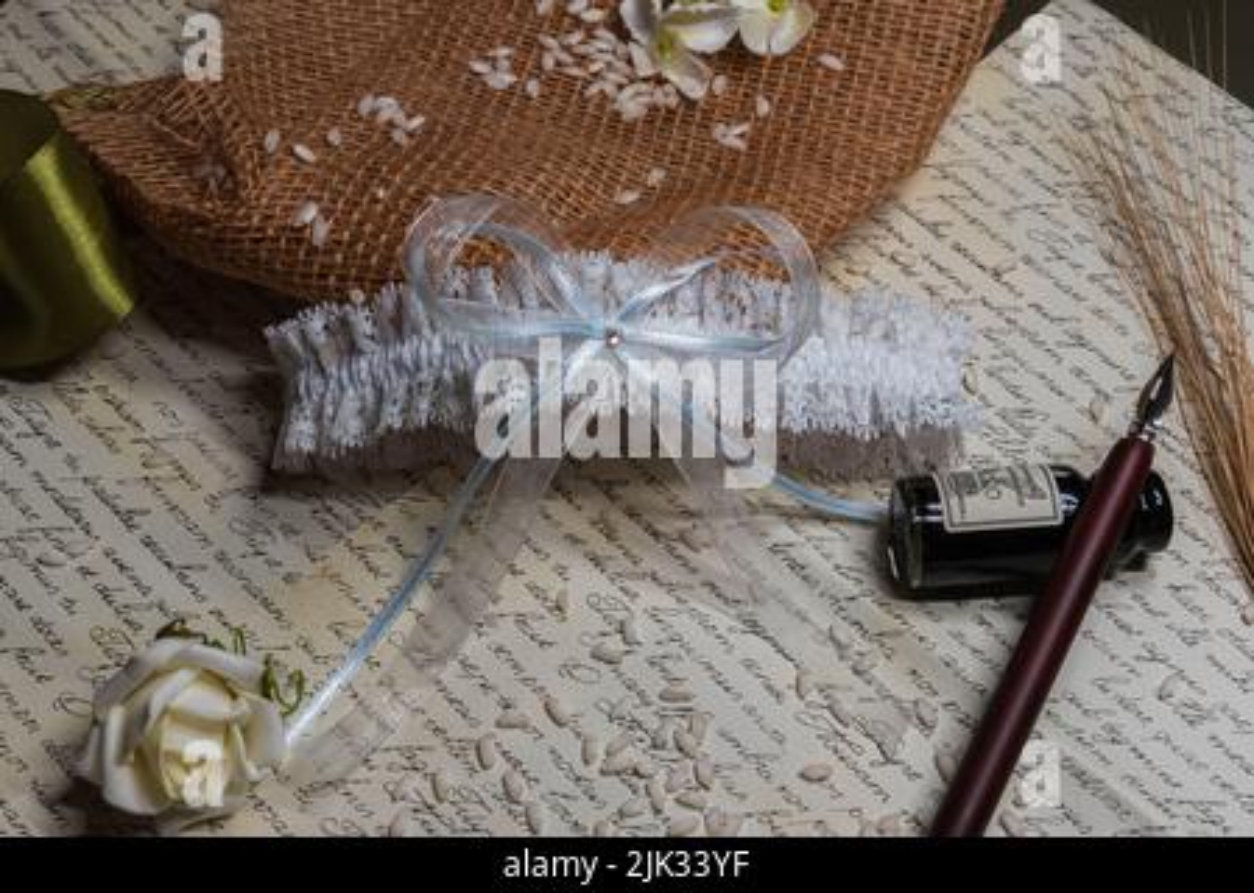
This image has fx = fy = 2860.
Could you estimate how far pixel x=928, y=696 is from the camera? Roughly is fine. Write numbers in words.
Seventy centimetres.
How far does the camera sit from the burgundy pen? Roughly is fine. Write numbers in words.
Sixty-seven centimetres.
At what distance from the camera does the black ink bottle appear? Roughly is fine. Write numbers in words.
Sixty-nine centimetres.
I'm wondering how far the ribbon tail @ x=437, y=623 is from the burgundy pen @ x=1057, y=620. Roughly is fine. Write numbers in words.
Fifteen centimetres.
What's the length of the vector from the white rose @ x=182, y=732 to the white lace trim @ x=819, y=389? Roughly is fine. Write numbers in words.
Eighteen centimetres.
